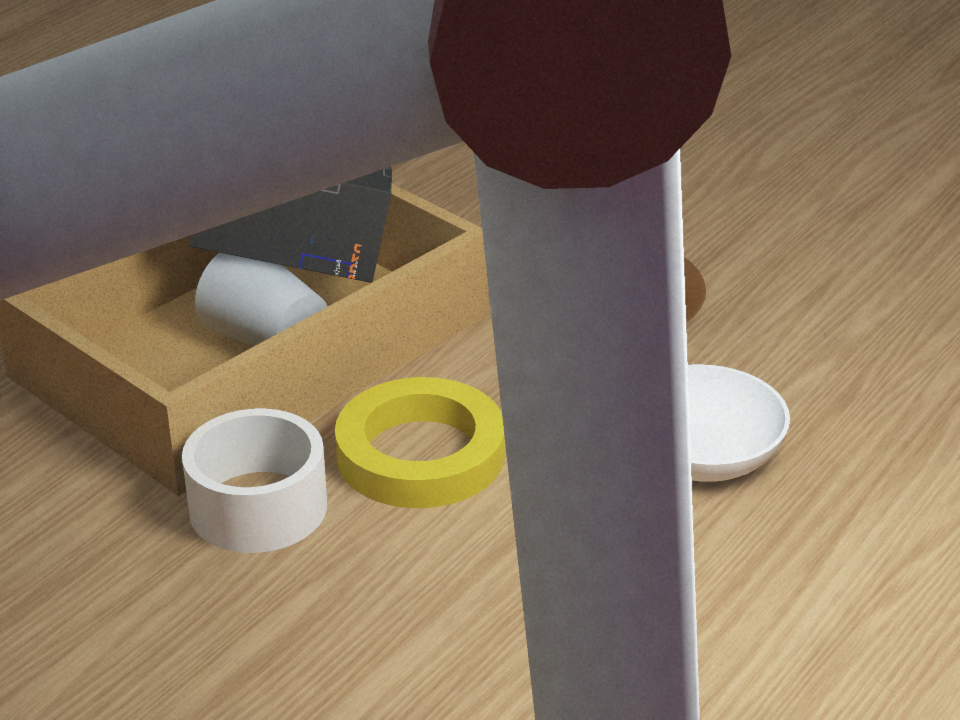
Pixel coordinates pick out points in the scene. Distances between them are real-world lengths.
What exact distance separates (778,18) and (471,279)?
0.620 m

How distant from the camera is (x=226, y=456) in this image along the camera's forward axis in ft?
4.106

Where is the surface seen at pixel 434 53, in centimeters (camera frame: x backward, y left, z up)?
(-52.3, 1.3, 8.6)

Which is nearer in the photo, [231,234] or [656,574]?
[656,574]

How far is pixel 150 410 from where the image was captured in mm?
1224

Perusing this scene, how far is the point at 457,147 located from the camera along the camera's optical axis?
164.1cm

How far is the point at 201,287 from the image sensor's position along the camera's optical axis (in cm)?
135.6

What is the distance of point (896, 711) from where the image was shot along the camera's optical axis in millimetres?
1082

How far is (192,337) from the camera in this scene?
4.583ft

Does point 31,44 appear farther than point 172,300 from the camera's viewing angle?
Yes

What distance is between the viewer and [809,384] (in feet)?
4.418

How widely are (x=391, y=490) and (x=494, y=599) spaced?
0.376 ft

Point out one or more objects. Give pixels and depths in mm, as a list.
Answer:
- cup (252, 299): 1334 mm

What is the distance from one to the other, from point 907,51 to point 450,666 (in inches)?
36.69

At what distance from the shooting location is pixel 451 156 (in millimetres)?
1628

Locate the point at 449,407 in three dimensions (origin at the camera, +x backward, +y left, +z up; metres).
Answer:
(-1.301, 0.021, -0.033)

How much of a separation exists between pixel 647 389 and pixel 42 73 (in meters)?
0.218

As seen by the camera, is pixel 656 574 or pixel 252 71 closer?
pixel 252 71
